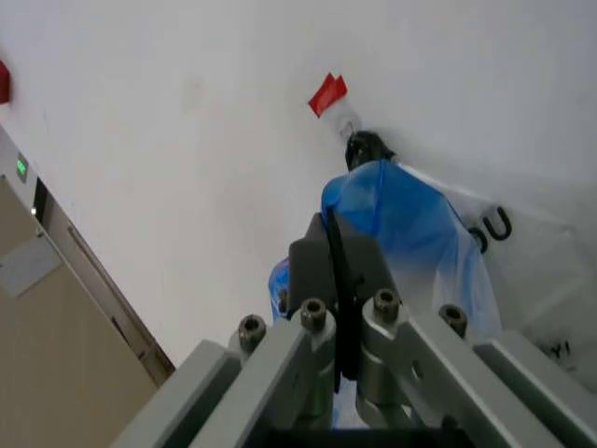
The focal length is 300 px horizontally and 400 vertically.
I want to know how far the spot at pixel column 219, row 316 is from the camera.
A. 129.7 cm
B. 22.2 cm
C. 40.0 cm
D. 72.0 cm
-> D
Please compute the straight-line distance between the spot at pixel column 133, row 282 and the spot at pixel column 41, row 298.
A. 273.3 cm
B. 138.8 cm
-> B
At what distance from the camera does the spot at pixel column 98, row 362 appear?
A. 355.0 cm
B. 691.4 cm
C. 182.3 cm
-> C
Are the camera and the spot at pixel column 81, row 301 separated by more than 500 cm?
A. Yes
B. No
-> B
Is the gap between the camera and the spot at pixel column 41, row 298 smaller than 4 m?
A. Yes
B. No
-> A
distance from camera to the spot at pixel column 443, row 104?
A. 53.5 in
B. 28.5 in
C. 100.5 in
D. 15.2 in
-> D
